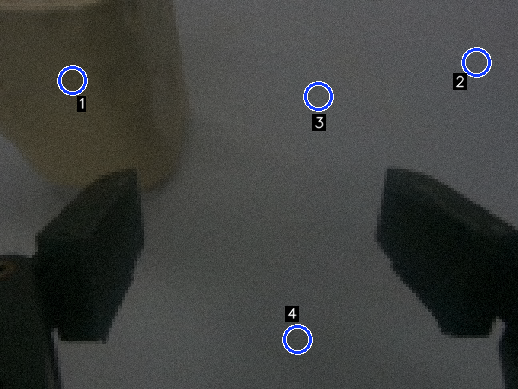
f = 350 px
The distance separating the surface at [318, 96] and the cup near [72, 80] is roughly 16.3 cm.
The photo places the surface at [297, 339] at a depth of 15.6 cm.
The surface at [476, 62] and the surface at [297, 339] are 24.2 cm apart.
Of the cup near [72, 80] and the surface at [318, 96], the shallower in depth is the cup near [72, 80].
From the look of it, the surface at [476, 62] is 26.8 cm from the camera.
